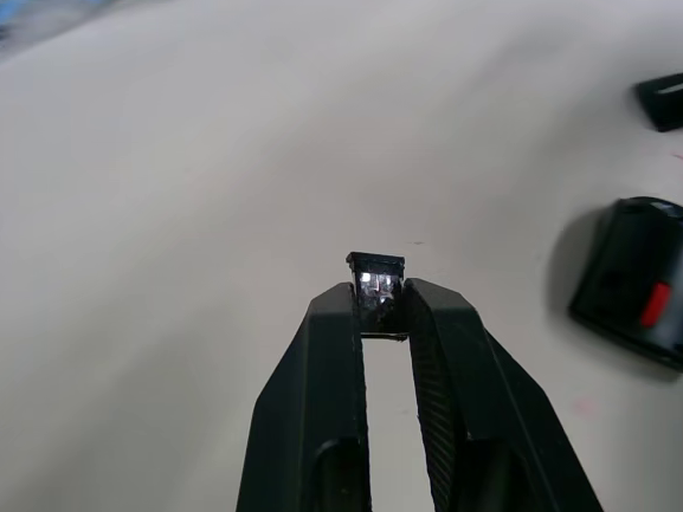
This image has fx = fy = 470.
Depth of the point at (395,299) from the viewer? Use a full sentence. From the lens, the point at (395,299) is about 0.100 meters away.
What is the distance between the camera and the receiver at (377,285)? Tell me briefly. The scene depth at the receiver at (377,285) is 0.102 meters.
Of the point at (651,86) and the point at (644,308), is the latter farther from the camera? nope
